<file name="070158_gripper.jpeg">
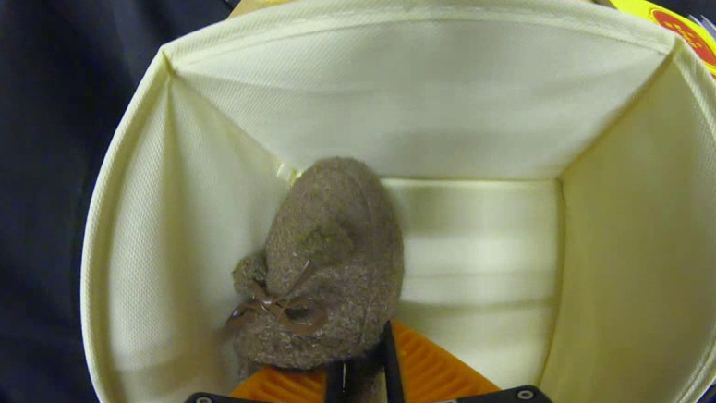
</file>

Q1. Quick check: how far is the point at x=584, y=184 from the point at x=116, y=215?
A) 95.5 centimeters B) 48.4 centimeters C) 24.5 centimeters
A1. C) 24.5 centimeters

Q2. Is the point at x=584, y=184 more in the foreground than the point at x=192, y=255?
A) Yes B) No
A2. B) No

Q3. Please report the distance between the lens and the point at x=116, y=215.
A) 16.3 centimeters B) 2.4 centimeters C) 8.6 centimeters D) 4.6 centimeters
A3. C) 8.6 centimeters

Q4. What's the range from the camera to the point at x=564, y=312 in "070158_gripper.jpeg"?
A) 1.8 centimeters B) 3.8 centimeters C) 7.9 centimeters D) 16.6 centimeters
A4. D) 16.6 centimeters

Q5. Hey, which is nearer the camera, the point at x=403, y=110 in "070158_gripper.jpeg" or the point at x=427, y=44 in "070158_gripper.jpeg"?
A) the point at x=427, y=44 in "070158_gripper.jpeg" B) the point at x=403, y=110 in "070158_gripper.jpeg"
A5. A) the point at x=427, y=44 in "070158_gripper.jpeg"

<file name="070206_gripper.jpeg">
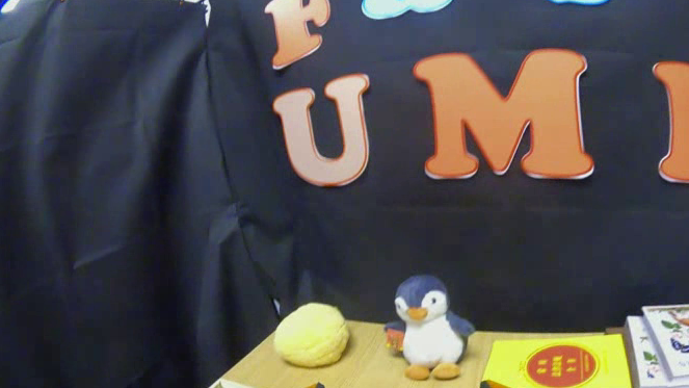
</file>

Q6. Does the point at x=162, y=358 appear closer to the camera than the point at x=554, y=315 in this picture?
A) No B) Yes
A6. A) No

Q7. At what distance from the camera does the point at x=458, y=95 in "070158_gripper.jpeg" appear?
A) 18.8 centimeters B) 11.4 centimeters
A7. B) 11.4 centimeters

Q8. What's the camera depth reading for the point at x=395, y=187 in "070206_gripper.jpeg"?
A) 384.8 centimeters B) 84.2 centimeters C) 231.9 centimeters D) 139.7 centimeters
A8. B) 84.2 centimeters

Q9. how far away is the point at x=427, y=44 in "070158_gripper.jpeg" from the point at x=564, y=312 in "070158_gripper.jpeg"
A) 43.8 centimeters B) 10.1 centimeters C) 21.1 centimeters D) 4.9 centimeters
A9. C) 21.1 centimeters

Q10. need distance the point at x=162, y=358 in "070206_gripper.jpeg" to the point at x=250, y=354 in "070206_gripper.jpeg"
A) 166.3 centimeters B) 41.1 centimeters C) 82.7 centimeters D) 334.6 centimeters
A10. B) 41.1 centimeters

